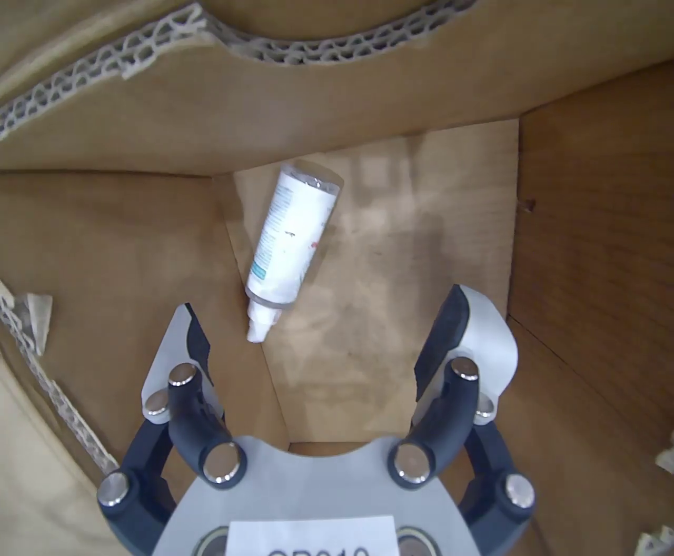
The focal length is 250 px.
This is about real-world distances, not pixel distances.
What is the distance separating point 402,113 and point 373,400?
24.5 centimetres

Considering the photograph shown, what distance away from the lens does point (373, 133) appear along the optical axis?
0.146 m

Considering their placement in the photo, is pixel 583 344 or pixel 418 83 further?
pixel 583 344

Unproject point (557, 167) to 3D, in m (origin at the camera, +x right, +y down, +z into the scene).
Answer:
(0.128, -0.066, 0.132)

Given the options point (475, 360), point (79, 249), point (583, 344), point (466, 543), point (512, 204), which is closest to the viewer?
point (466, 543)

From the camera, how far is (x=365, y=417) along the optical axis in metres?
0.269

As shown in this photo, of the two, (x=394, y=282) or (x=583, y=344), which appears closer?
(x=583, y=344)

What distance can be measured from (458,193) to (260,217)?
0.152 metres

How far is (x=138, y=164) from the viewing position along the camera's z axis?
11.8cm

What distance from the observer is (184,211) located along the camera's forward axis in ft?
0.547

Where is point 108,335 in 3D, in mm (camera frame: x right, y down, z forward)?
(-100, 23, 112)

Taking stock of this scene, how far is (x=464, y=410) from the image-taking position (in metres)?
0.067

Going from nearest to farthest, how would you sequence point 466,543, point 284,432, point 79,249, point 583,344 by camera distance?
1. point 466,543
2. point 79,249
3. point 583,344
4. point 284,432

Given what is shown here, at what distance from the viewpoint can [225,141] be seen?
0.112 m

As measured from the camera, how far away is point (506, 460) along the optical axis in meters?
0.071

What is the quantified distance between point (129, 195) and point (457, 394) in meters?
0.170

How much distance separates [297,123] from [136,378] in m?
0.141

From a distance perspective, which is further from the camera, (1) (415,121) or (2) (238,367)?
(2) (238,367)

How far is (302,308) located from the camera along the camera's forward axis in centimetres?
22.8

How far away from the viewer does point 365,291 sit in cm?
21.6

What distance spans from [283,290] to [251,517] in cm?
14.4

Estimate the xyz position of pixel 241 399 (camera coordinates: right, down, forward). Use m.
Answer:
(-0.072, 0.095, 0.210)

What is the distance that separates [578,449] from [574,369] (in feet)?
0.164
